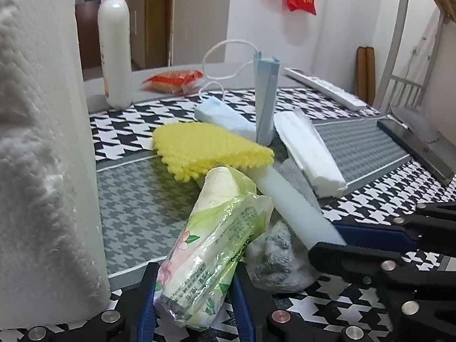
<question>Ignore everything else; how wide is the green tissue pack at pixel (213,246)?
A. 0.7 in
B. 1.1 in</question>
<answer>B. 1.1 in</answer>
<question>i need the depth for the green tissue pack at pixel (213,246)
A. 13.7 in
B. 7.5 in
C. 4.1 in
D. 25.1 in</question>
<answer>C. 4.1 in</answer>
